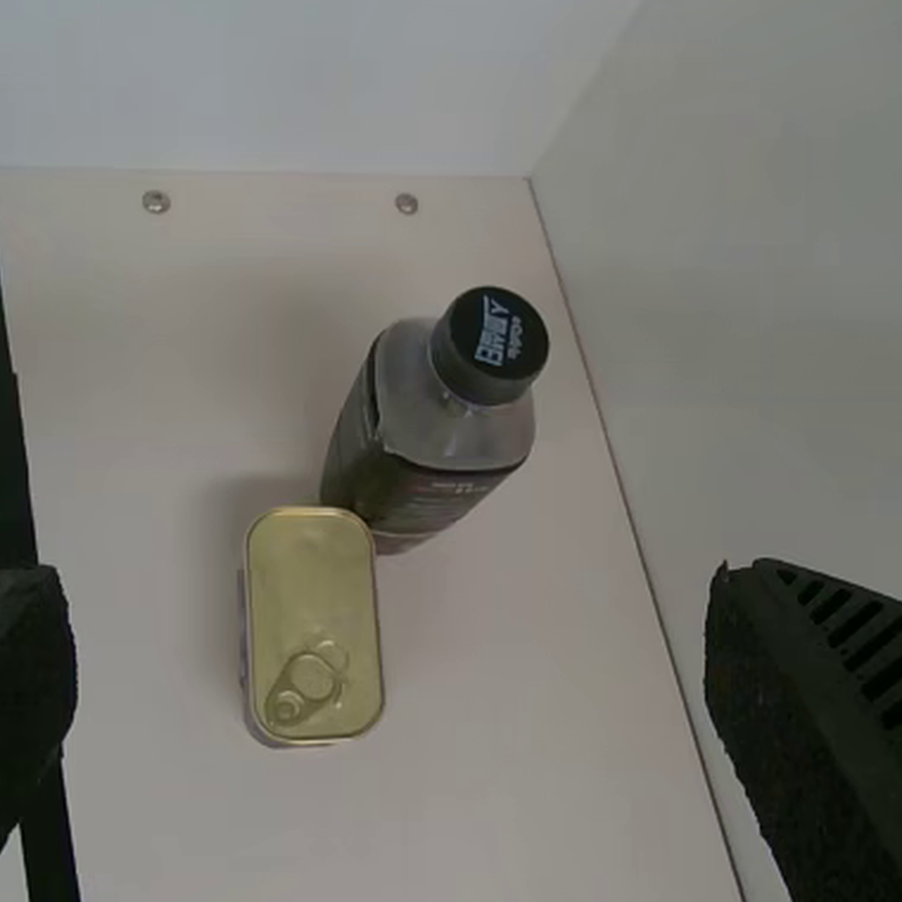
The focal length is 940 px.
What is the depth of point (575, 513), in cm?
51.1
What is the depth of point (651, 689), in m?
0.49
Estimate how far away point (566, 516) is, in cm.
50.8
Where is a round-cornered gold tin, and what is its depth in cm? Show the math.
Pixel: (309, 580)
Opposite edges: (310, 508), (315, 743)
Size in the image = √((315 − 310)² + (743 − 508)²) = 235 px
True size ≈ 10.0 cm
Depth = focal length × true size ÷ size in the image = 940 × 10.0 ÷ 235 = 40.0 cm
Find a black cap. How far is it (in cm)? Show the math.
Pixel: (490, 342)
Opposite edges: (452, 393), (525, 299)
Size in the image = √((525 − 452)² + (393 − 299)²) = 119 px
True size ≈ 4.4 cm
Depth = focal length × true size ÷ size in the image = 940 × 4.4 ÷ 119 = 34.8 cm
